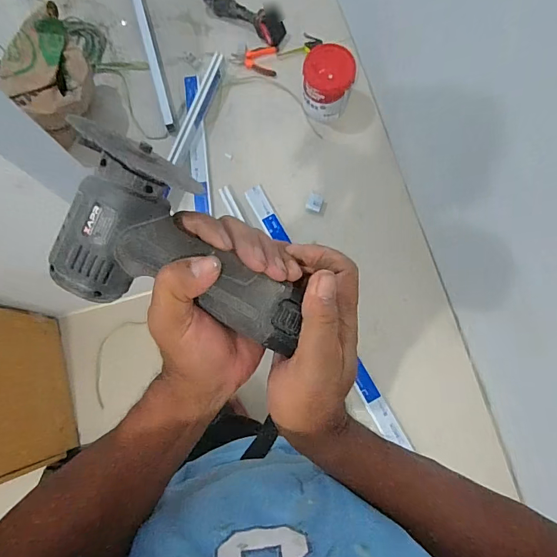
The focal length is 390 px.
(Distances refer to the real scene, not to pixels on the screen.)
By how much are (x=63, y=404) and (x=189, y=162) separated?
96.9 centimetres

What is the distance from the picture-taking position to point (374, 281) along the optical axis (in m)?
1.440

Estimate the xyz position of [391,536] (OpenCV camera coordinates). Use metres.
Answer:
(0.072, 0.165, 0.248)

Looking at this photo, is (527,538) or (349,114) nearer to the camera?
(527,538)

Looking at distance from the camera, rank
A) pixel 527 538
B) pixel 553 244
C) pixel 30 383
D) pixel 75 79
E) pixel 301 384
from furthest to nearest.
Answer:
pixel 75 79 > pixel 30 383 > pixel 553 244 > pixel 527 538 > pixel 301 384

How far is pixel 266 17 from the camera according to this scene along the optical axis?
1.519 m

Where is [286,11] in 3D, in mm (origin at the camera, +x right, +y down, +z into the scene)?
(31, -1116, 1694)

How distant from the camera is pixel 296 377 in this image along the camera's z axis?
10.30 inches

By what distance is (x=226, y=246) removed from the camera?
27.9 cm

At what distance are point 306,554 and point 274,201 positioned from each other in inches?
53.72

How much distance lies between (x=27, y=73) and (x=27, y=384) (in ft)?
3.386

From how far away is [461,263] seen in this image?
1.293m

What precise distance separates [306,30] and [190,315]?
1.761 m

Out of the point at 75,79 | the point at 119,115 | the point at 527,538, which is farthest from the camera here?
the point at 119,115

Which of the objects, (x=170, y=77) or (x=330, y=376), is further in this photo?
(x=170, y=77)

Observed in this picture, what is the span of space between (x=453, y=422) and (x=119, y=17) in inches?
78.35

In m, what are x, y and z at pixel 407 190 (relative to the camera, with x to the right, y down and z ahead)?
(0.474, -0.322, 1.469)

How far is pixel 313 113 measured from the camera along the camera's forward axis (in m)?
1.494

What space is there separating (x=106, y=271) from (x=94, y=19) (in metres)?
1.839

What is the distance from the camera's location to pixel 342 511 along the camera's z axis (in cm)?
26.6

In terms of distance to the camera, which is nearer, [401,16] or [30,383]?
[30,383]

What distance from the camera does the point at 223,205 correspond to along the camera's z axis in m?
1.455

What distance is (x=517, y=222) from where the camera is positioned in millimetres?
1023
